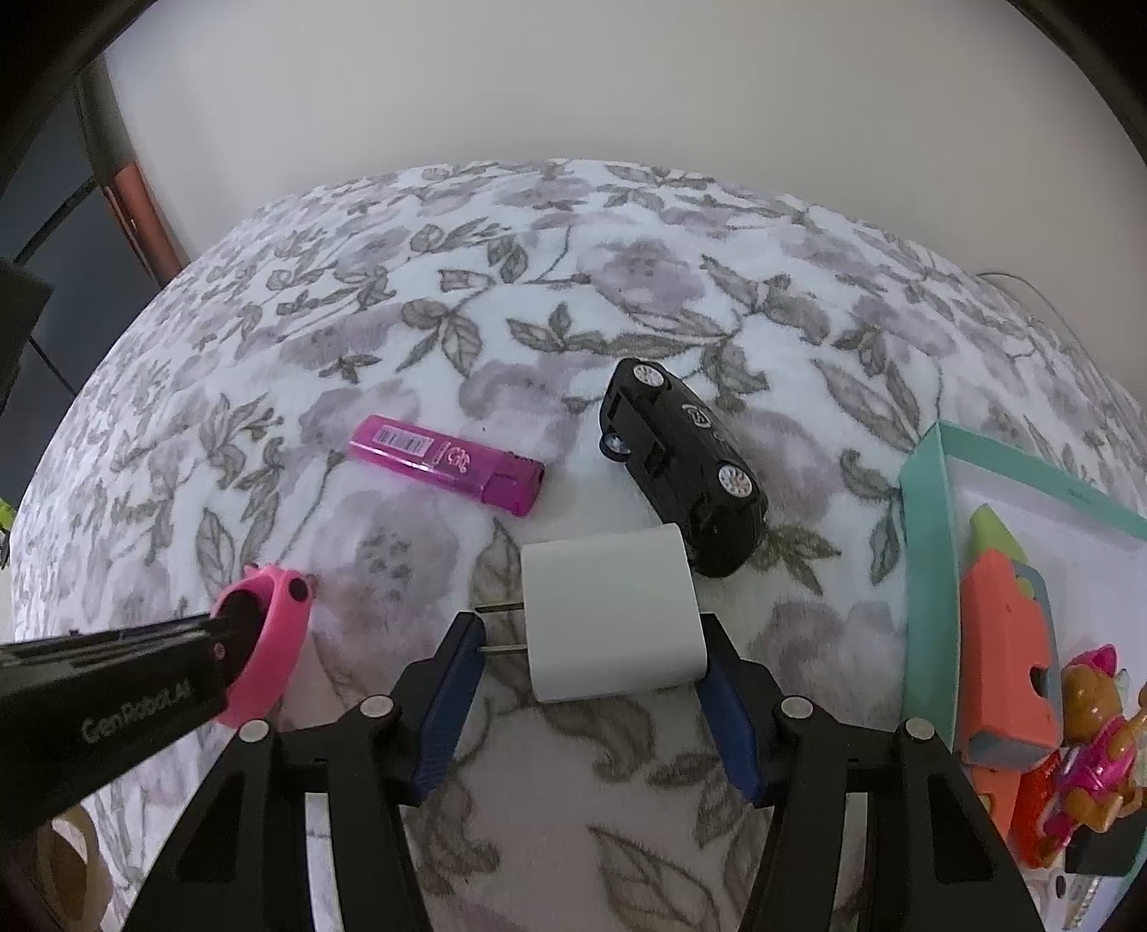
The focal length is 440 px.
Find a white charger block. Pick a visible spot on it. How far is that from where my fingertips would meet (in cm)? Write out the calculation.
Where the fingertips would meet: pixel (584, 627), depth ≈ 12.9 cm
White charger block: pixel (611, 603), depth ≈ 10.1 cm
Forward = object depth - fingertip depth = 10.1 - 12.9 = -2.8 cm
Right of the fingertips ≈ 0.6 cm
Down from the fingertips ≈ -1.4 cm
Straight-line distance = √(forward² + right² + down²) = √((-2.8)² + 0.6² + (-1.4)²) = 3.2 cm
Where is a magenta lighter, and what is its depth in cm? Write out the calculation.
Pixel: (492, 477)
Edges: (437, 484), (455, 437)
Size in pixels = √((455 - 437)² + (484 - 437)²) = 50 px
Actual size ≈ 1.7 cm
Distance from the camera = focal length × actual size / size in pixels = 440 × 1.7 / 50 = 15.0 cm
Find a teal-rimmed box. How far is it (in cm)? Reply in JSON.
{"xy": [950, 451], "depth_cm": 12.1}
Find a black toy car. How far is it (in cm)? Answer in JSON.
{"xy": [674, 448], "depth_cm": 11.9}
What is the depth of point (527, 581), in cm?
10.6
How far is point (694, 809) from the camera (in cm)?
9.7
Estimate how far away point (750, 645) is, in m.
0.118
